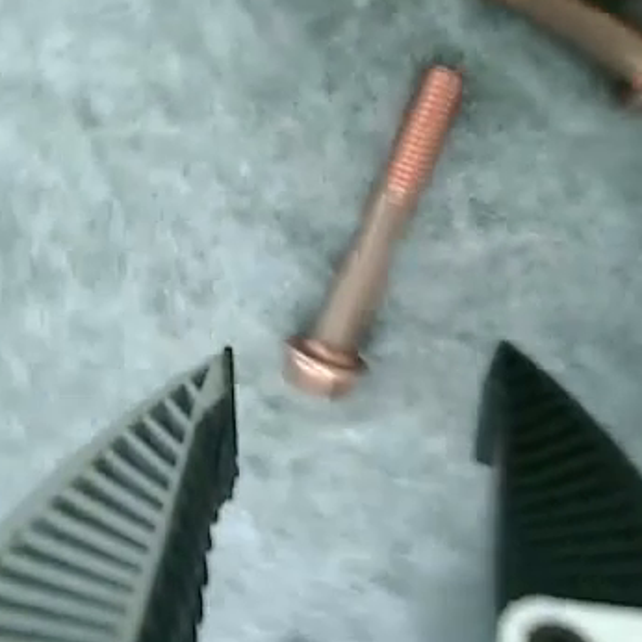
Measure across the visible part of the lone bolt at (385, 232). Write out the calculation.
Actual size ≈ 7.5 cm
Edges: (308, 390), (461, 80)
Apparent size = √((461 − 308)² + (390 − 80)²) = 346 px
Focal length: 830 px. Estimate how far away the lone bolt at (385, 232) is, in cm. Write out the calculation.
Distance from the camera = focal length × actual size / apparent size = 830 × 7.5 / 346 = 18.0 cm
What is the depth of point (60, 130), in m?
0.185
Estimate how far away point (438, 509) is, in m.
0.203
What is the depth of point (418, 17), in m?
0.174
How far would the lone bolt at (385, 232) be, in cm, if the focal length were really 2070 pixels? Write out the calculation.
Distance from the camera = focal length × actual size / apparent size = 2070 × 7.5 / 346 = 44.9 cm
